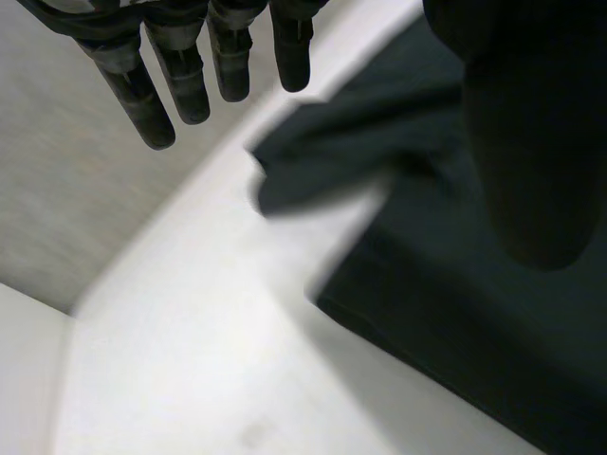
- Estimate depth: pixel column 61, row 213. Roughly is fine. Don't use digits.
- sixty-seven centimetres
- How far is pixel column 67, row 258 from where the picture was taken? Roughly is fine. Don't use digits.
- seventy centimetres
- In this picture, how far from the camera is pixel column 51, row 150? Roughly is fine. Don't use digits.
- sixty-three centimetres
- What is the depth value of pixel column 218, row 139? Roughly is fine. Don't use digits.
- seventy-four centimetres
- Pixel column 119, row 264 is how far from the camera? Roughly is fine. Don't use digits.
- sixty-eight centimetres
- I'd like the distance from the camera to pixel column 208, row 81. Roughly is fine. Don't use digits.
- seventy centimetres
